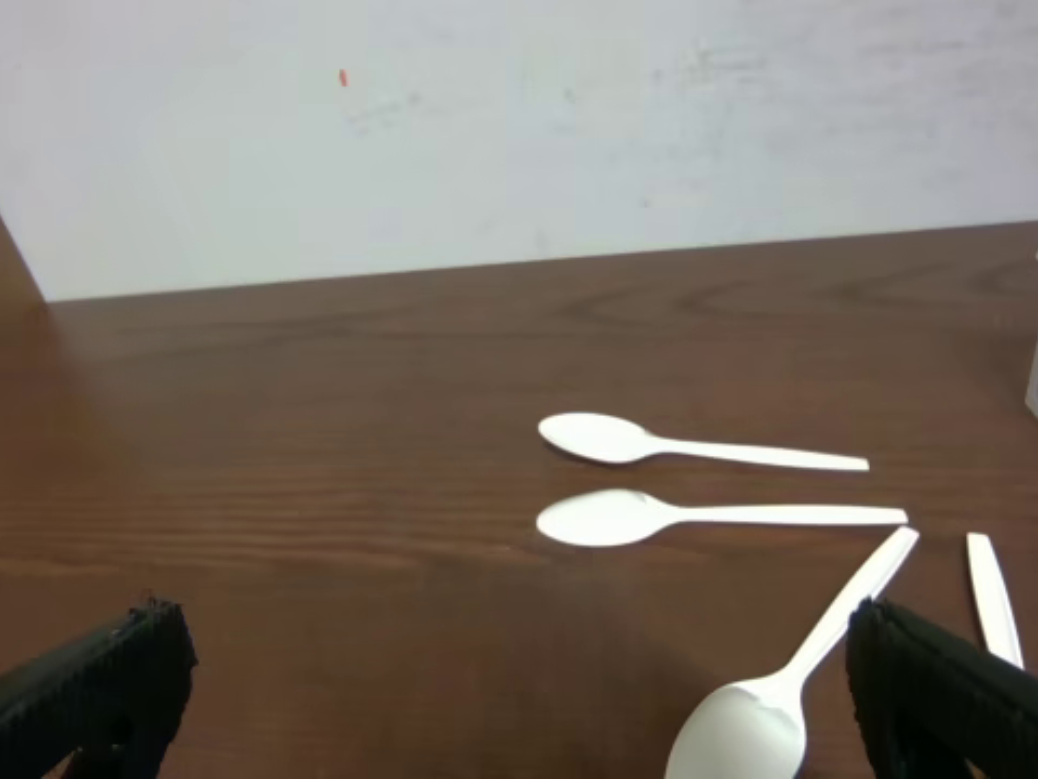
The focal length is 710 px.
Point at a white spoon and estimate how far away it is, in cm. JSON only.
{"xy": [608, 518], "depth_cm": 34.2}
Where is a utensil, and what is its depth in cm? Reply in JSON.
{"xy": [744, 738], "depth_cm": 24.1}
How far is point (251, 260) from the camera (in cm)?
62.9
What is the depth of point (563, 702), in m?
0.265
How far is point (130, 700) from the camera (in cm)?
8.3
